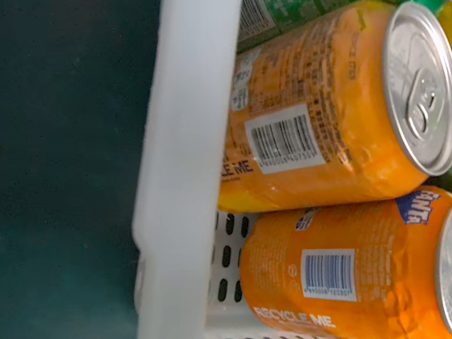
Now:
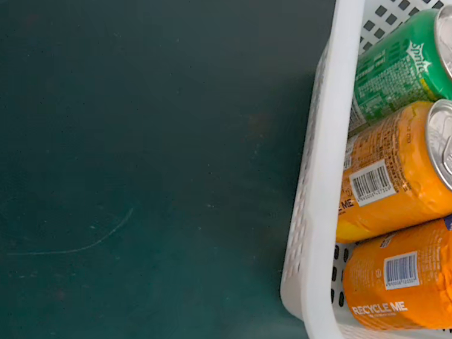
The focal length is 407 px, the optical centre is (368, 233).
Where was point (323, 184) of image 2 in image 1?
[179, 170]
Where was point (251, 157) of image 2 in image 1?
[67, 69]
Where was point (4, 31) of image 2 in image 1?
out of view
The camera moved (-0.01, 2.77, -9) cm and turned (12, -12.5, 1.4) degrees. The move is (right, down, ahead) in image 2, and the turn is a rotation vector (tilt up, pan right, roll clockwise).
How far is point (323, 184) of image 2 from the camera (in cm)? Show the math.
Match in image 1: (179, 170)
Lens distortion: small
Without the rotation = (179, 170) rotated by (-12, 12.5, -1.4) degrees = (279, 261)
Parallax in y = 261 - 184 = 77 px
Pixels from centre = 261 - 233 = 28 px
Depth = (focal length * move down - pixels from centre * move ahead) / parallax = (407 * 2.77 - 28 * (-9)) / 77 = (1127.39 - (-252)) / 77 = 1379.39 / 77 = 17.9 cm
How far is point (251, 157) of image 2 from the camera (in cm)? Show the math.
Match in image 1: (67, 69)
Lens distortion: small, but non-square pixels can throw off triangulation
Depth by eye ~ 27.8 cm
